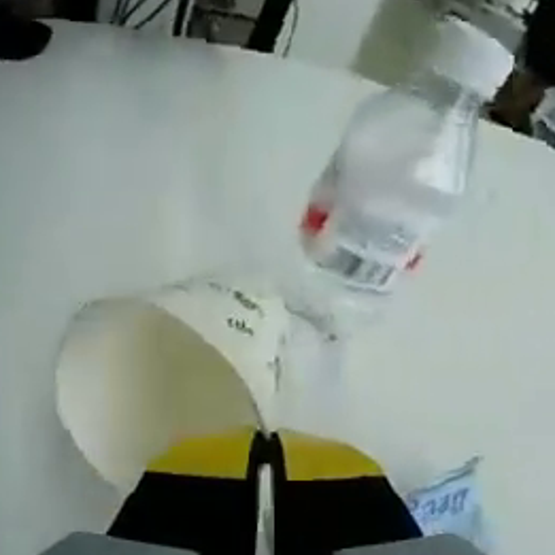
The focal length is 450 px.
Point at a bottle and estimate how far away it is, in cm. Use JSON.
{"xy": [394, 181], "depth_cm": 16.3}
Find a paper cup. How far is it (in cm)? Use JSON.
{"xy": [166, 364], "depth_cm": 11.6}
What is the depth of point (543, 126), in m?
2.288
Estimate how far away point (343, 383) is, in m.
0.229
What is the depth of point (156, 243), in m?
0.258
